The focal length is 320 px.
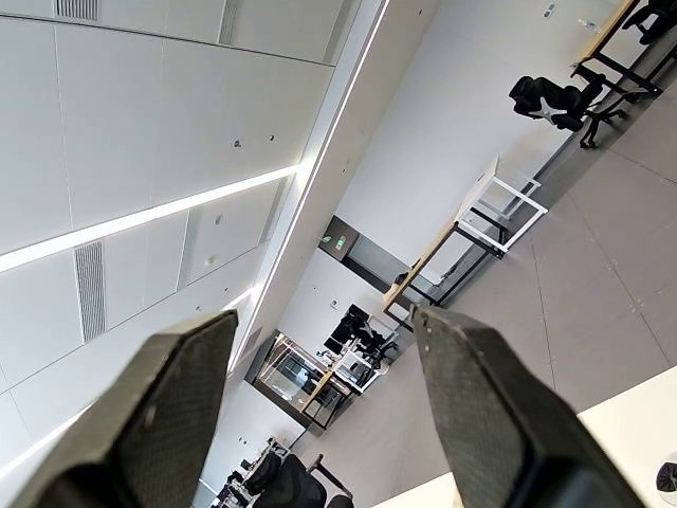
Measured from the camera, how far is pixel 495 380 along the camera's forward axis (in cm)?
6.1

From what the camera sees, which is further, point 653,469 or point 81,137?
point 81,137

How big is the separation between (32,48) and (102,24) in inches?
11.73

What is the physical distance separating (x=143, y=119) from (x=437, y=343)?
2.11 m

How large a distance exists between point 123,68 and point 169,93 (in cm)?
27.7

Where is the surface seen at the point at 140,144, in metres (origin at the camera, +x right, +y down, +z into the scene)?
(-1.055, -0.762, 1.768)

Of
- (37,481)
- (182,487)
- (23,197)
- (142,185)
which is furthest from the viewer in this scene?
(142,185)

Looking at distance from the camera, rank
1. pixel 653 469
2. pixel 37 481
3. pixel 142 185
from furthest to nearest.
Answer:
pixel 142 185 > pixel 653 469 > pixel 37 481

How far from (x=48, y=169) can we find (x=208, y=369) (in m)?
1.96

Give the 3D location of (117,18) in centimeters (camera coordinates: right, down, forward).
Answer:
(-91.3, -113.1, 135.3)

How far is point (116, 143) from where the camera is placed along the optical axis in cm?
166.1

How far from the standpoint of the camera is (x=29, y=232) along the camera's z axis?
5.039ft

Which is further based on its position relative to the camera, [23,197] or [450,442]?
[23,197]

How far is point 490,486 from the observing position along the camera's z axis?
6.1cm

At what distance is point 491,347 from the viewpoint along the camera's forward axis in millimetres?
68

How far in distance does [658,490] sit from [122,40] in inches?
82.98

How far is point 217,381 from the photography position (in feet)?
0.28

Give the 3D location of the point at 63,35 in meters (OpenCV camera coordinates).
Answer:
(-1.057, -0.978, 1.236)

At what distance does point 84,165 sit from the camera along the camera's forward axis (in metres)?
1.59

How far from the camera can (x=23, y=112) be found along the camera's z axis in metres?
1.27

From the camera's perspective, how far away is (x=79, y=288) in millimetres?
1941

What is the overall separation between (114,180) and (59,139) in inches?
13.20

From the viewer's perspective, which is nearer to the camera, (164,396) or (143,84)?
(164,396)
